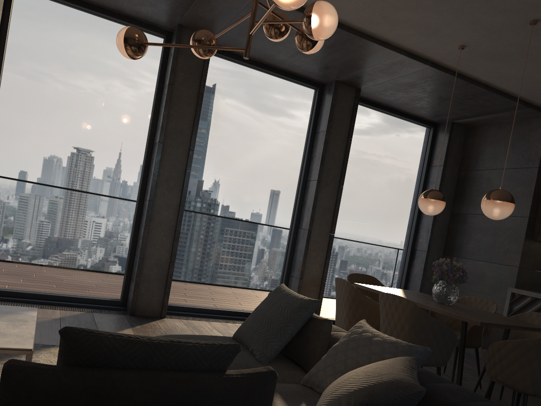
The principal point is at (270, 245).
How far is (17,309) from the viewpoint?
121 inches

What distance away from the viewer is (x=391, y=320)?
332 centimetres

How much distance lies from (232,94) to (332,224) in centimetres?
193

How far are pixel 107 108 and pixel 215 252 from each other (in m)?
1.93

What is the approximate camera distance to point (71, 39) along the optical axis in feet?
15.0

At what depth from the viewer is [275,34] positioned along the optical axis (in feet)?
10.2

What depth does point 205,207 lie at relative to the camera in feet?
17.5

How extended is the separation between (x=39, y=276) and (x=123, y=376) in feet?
12.9

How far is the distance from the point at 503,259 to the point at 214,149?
374cm

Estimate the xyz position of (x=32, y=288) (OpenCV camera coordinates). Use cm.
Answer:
(-239, 43, 468)

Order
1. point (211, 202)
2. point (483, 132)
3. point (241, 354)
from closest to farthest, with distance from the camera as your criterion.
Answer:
point (241, 354), point (211, 202), point (483, 132)

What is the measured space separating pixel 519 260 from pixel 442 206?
2.02 m

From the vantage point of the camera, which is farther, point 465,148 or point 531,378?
point 465,148

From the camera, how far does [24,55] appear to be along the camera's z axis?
4435 mm

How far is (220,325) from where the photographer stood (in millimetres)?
5108

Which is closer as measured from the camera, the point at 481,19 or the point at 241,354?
the point at 241,354

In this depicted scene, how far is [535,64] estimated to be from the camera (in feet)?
14.1

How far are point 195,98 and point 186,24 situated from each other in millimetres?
709

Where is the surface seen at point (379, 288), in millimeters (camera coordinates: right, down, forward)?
(1005, 397, 4296)

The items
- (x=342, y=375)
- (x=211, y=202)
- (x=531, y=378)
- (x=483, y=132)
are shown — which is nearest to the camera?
(x=342, y=375)

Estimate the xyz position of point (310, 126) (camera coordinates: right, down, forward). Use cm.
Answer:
(50, -149, 579)

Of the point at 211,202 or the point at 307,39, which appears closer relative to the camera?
the point at 307,39

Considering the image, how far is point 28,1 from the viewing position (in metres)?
4.40
